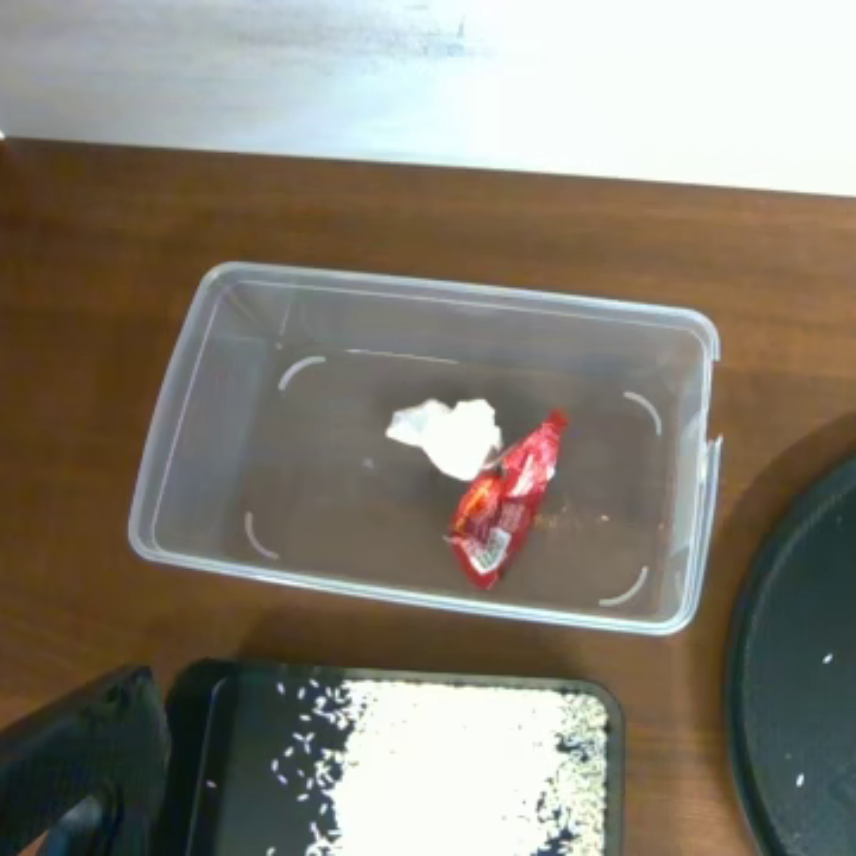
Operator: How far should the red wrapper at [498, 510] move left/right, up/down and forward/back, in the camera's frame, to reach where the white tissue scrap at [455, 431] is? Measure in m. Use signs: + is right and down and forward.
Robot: (-0.028, -0.050, +0.007)
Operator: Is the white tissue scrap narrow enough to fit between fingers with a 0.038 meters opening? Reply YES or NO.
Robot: NO
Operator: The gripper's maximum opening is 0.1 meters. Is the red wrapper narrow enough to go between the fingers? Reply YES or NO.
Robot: YES
